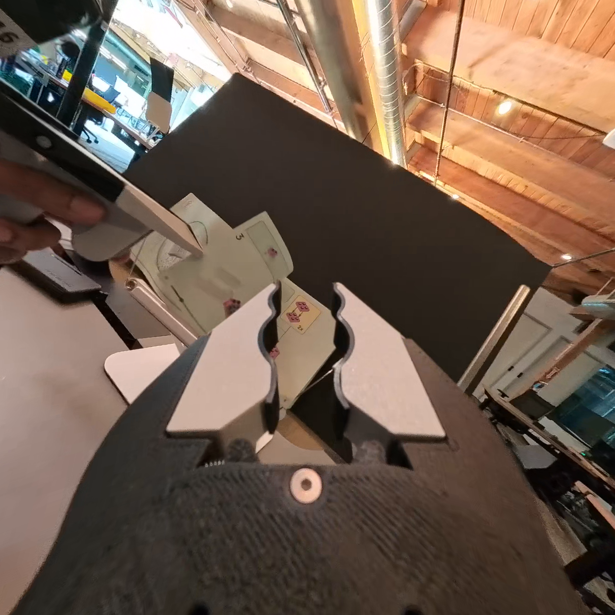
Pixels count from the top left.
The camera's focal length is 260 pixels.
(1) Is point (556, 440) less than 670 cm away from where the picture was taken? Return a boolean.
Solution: True
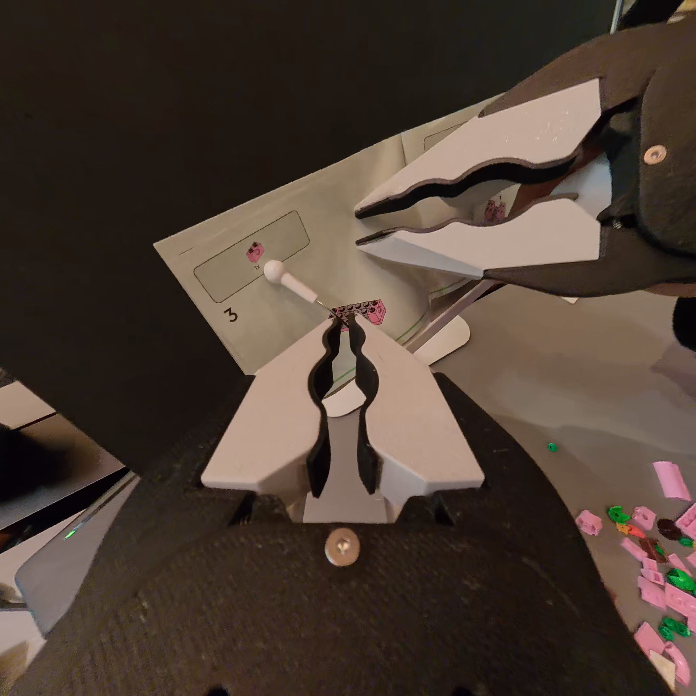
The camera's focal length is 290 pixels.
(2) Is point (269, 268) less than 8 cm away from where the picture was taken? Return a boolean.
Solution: False
